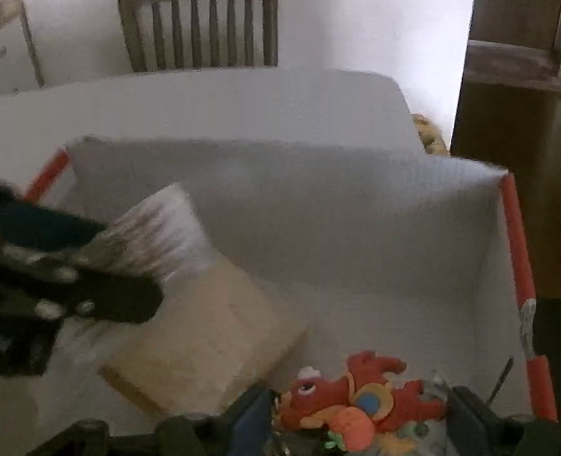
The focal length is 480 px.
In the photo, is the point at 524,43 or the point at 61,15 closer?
the point at 61,15

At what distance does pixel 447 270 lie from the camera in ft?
0.941

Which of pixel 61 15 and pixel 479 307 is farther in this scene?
pixel 61 15

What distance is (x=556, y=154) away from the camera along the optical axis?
1.773m

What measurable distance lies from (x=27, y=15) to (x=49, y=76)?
220 mm

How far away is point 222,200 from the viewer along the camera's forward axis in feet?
0.962

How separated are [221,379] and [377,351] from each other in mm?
104

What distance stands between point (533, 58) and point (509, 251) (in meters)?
2.885

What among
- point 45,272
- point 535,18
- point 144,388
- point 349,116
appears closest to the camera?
point 45,272

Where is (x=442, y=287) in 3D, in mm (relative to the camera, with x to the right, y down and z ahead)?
(105, 38, 297)

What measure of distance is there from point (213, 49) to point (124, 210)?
1.052m

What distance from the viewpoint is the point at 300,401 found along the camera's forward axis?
0.140 m

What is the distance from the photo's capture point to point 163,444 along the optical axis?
0.082 m

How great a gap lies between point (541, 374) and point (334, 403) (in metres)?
0.078

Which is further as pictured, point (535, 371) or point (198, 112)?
point (198, 112)

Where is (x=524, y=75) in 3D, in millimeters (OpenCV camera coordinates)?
(1306, -888, 2308)

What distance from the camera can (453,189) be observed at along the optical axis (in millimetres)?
250

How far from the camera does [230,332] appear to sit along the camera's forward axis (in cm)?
24.3

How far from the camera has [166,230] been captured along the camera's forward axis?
0.580 feet

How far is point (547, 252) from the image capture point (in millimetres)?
1357

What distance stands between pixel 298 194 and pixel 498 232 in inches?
4.54

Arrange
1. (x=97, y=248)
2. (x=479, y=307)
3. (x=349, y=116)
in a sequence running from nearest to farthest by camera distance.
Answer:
(x=97, y=248) → (x=479, y=307) → (x=349, y=116)

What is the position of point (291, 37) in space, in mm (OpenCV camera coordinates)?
(14, -525, 1249)
